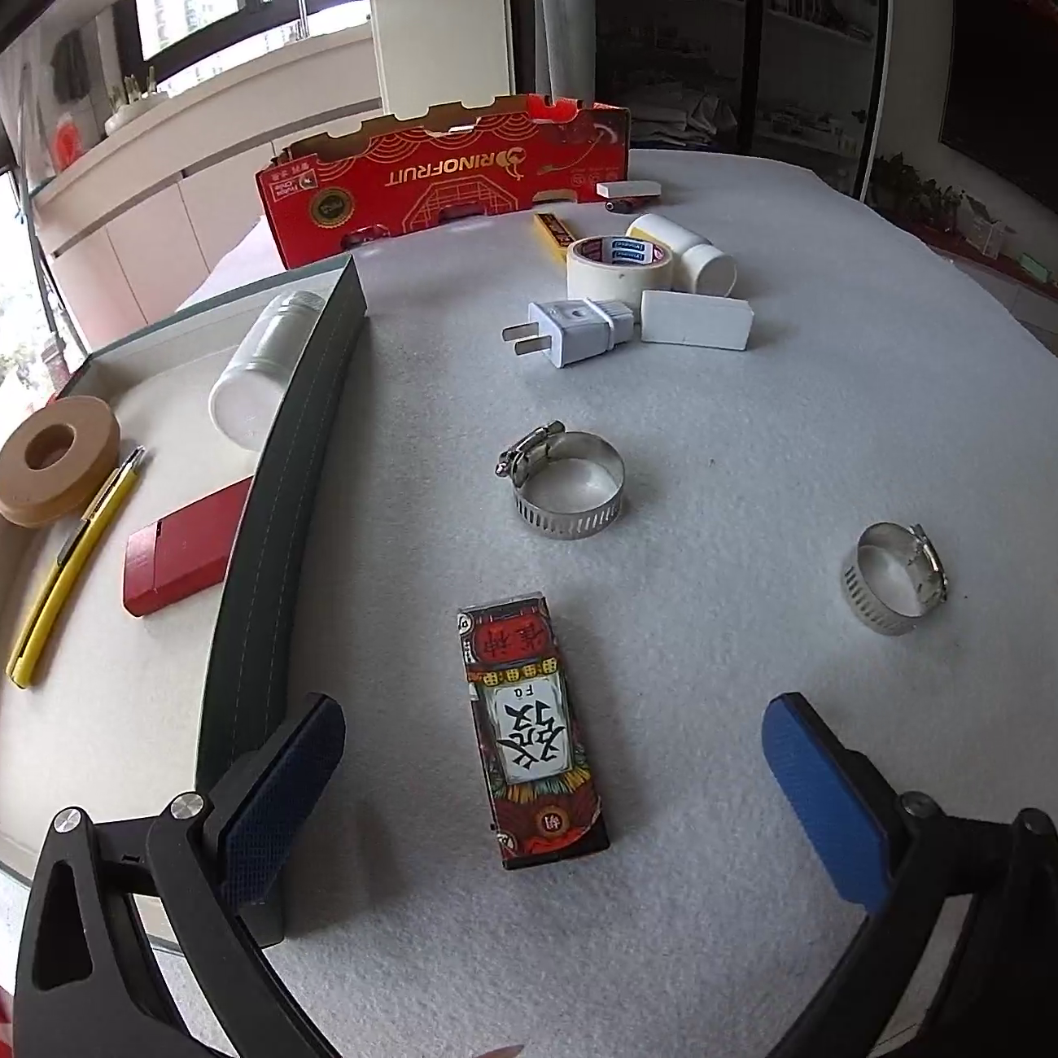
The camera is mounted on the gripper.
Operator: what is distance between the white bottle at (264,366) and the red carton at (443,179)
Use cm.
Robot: About 26.0 centimetres apart.
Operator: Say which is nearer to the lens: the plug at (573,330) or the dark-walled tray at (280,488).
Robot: Going with the dark-walled tray.
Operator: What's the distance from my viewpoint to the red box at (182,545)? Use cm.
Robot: Looks like 13.5 centimetres.
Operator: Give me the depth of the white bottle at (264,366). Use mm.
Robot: The camera is 147 millimetres from the white bottle at (264,366).
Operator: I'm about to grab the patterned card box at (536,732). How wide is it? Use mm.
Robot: It measures about 23 millimetres.
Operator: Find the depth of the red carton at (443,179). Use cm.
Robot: About 29.1 centimetres.
